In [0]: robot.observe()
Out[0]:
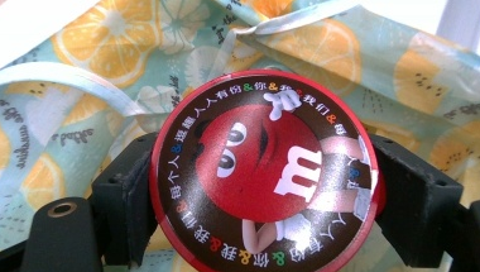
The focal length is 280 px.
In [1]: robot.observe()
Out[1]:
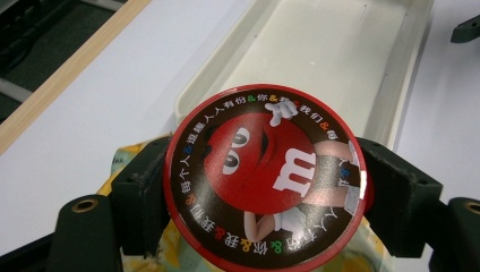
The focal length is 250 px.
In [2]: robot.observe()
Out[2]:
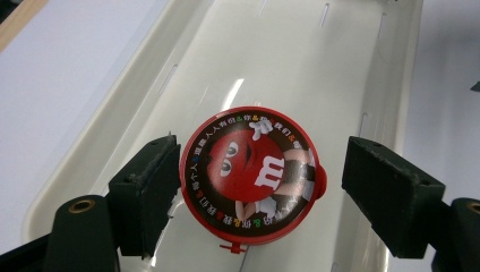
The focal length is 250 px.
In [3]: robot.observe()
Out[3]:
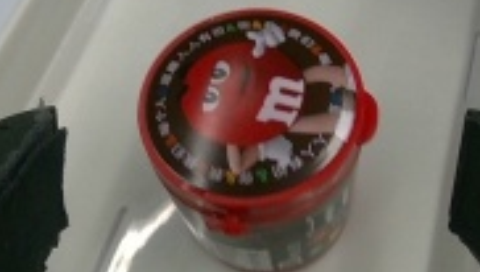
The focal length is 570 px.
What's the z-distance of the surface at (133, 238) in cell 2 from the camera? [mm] ~70 mm
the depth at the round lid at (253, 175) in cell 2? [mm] ~109 mm
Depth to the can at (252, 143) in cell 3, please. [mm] ~154 mm
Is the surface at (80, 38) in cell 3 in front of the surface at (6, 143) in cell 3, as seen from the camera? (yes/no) No
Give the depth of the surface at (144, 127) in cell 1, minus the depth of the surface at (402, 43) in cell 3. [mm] 48 mm
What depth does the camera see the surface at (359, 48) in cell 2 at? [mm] ~227 mm
